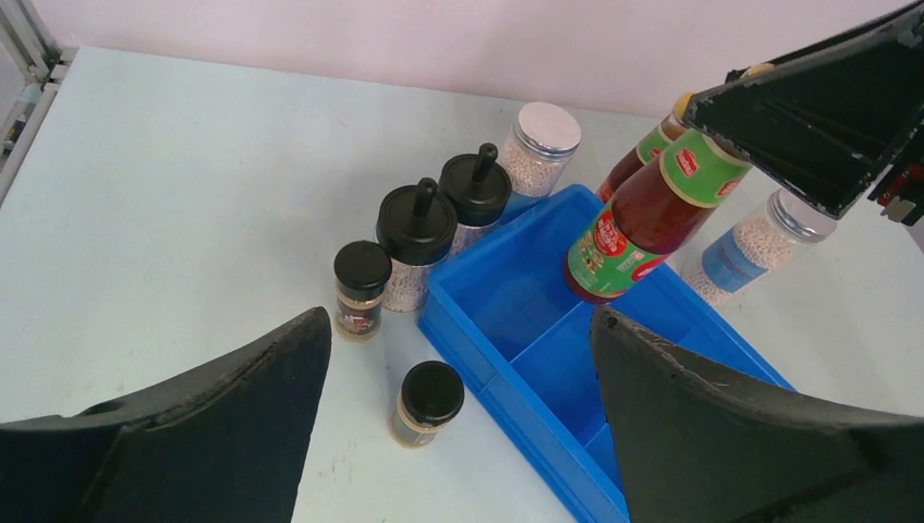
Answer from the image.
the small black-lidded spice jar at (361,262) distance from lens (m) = 0.335
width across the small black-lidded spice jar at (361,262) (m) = 0.033
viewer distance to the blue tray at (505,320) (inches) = 17.8
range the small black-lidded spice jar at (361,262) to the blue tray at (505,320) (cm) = 17.2
